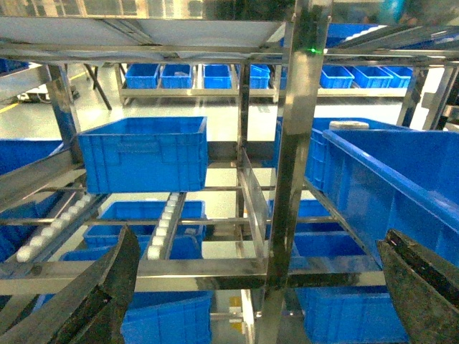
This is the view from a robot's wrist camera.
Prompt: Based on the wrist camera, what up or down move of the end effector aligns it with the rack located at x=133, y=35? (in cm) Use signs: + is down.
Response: -3.5

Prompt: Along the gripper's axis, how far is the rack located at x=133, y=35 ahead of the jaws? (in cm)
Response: 39.2

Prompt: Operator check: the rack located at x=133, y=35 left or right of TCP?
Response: left

